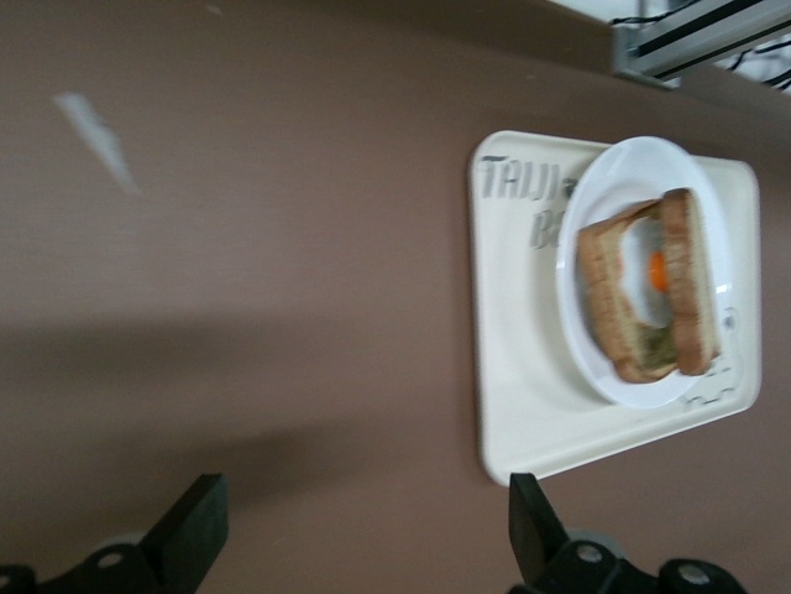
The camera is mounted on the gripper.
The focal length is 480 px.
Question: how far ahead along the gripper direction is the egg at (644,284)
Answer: about 8.6 inches

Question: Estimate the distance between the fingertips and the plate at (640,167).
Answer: about 14.4 inches

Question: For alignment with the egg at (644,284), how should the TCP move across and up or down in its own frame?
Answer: right by 8.0 inches / up by 2.3 inches

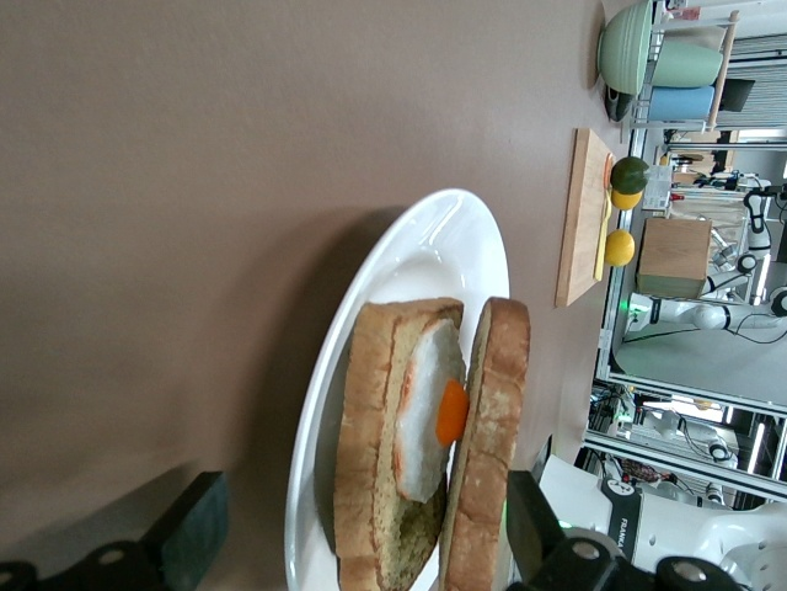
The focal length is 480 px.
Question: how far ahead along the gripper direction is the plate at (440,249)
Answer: about 3.7 inches

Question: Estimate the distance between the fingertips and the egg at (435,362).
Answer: about 2.9 inches

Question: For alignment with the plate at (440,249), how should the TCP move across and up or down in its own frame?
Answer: right by 1.3 inches / up by 3.2 inches

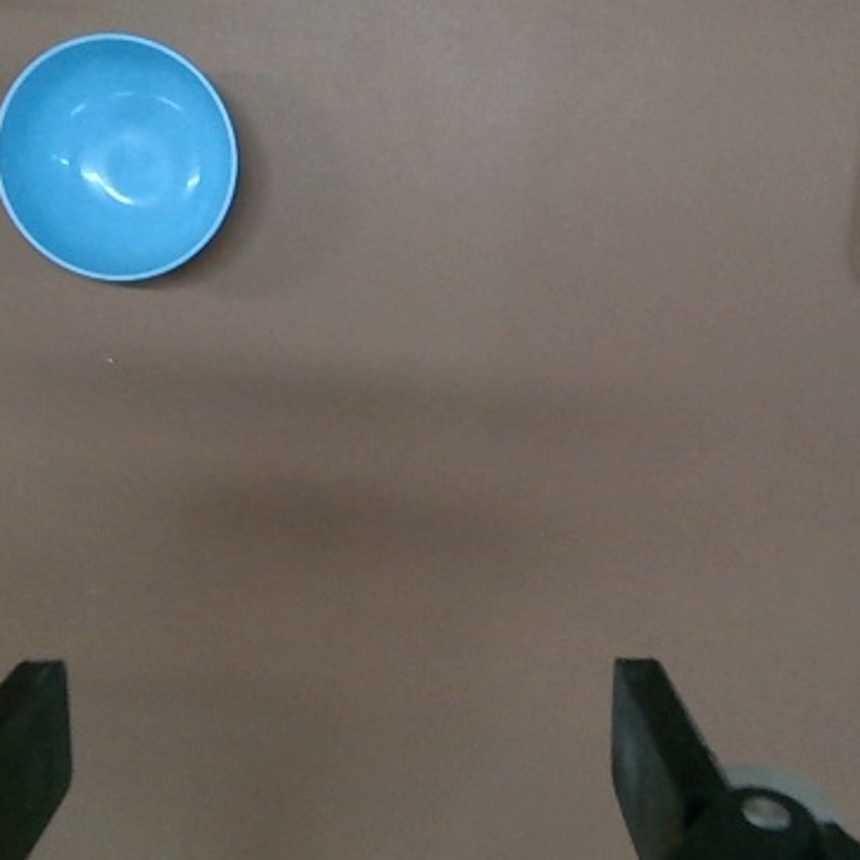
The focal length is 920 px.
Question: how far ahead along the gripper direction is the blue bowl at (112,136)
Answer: about 15.4 inches

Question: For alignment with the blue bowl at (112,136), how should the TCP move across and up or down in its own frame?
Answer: left by 6.3 inches / up by 5.6 inches

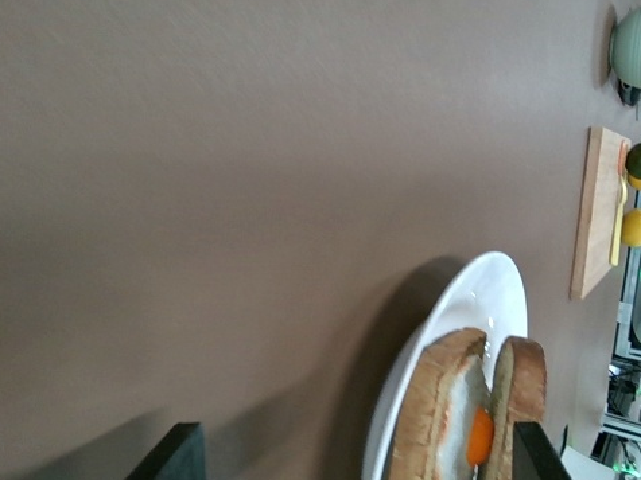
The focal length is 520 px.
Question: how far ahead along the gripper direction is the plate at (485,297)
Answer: about 6.9 inches

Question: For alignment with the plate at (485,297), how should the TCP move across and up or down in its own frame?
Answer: right by 2.8 inches / up by 0.3 inches

